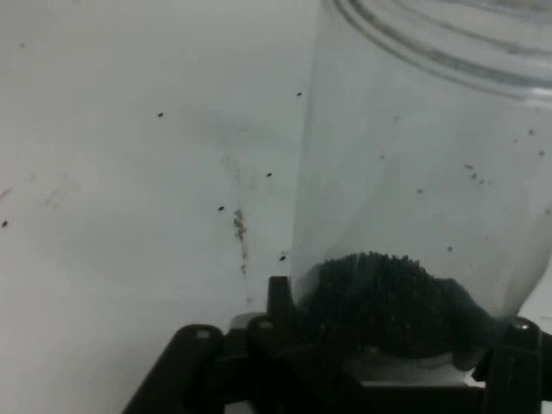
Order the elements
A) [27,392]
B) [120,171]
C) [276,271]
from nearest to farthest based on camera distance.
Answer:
[27,392]
[276,271]
[120,171]

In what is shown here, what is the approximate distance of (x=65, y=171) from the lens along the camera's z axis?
270mm

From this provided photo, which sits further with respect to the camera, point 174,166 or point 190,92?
point 190,92

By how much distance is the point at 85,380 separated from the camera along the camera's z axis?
0.660 feet

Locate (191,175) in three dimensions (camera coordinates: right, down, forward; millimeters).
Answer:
(-45, -17, 279)

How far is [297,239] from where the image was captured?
0.871 feet

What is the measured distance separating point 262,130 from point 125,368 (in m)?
0.160

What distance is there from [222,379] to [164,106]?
0.219 m

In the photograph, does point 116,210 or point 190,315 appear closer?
point 190,315

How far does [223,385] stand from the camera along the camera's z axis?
0.128m

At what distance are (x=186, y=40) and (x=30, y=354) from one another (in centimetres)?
23.7

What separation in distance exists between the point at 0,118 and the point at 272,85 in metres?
0.161

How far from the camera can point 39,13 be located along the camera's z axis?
1.188 ft

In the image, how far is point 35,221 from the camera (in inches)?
9.73

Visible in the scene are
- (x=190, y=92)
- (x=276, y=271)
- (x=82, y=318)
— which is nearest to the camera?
(x=82, y=318)

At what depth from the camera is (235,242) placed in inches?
9.97

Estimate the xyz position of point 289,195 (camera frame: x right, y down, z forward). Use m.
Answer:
(0.007, -0.006, 0.278)

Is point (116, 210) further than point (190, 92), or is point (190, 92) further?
point (190, 92)

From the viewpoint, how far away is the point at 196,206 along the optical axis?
26.5 cm

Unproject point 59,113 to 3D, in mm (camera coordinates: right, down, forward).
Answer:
(-123, -53, 299)

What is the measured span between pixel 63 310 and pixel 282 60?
0.732 feet

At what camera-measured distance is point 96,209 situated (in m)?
0.256

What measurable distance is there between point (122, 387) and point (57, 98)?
0.183 metres
